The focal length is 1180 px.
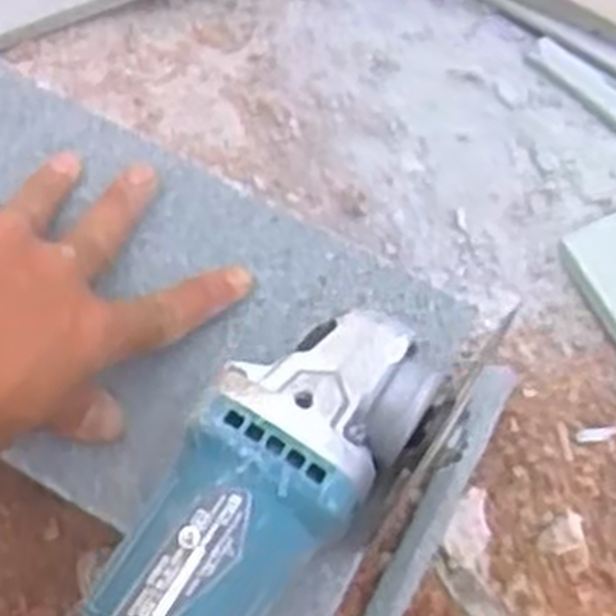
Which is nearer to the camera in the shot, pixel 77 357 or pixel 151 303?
pixel 77 357

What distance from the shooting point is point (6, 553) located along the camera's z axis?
0.507 metres

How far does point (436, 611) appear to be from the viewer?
512 mm

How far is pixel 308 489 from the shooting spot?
40.1cm

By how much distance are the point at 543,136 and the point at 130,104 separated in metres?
0.212

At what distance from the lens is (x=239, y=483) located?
399 mm

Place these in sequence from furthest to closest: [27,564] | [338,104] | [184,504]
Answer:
1. [338,104]
2. [27,564]
3. [184,504]

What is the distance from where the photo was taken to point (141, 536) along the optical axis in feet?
1.306

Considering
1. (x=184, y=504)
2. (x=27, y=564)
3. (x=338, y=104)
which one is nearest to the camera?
(x=184, y=504)

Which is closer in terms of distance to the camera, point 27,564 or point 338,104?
point 27,564

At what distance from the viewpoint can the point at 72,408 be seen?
46.0 cm

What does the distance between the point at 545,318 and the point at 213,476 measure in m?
0.232

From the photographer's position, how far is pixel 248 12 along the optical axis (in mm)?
630

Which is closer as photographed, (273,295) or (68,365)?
(68,365)

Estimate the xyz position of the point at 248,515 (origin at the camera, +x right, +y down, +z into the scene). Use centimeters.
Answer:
(-2.0, 6.8, 39.6)

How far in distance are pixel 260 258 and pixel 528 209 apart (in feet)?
0.542

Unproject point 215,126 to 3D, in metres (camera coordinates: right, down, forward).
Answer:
(-0.047, -0.092, 0.595)

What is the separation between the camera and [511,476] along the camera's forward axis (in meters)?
0.548

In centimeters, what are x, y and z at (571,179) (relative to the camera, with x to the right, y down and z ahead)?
(13.1, -6.5, 60.2)

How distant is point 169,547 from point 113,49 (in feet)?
1.038

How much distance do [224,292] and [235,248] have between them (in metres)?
0.024

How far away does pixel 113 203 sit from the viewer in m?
0.487

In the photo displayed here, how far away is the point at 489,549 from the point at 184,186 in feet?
0.659
